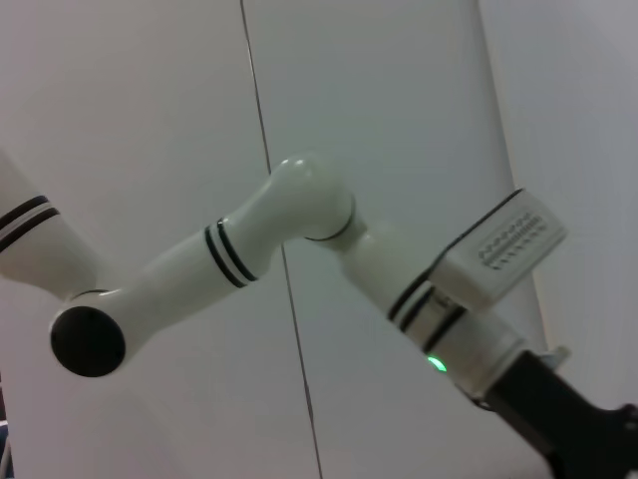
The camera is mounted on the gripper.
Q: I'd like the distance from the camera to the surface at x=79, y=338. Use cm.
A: around 50.0 centimetres
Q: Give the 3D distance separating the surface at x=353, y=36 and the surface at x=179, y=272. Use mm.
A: around 550 millimetres
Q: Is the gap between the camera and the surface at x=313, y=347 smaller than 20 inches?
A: no
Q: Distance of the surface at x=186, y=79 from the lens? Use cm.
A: around 89.5 centimetres
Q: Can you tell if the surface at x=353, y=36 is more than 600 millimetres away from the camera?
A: yes
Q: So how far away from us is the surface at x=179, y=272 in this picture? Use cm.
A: around 51.9 centimetres
